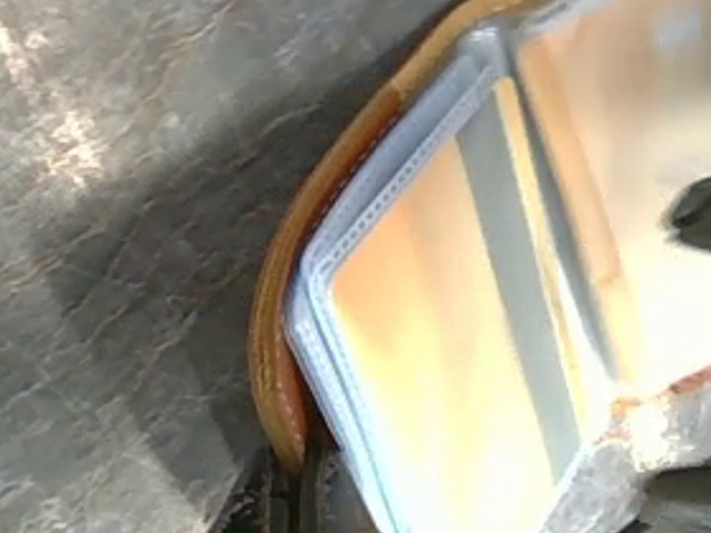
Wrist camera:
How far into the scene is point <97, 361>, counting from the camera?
Approx. 14.8 cm
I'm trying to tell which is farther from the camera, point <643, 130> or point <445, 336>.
Point <643, 130>
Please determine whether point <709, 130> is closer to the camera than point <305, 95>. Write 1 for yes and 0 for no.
0
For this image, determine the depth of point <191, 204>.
Approx. 15.0 cm
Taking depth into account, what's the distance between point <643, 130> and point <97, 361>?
Approx. 10.7 cm
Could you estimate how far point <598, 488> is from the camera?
Approx. 23.3 cm
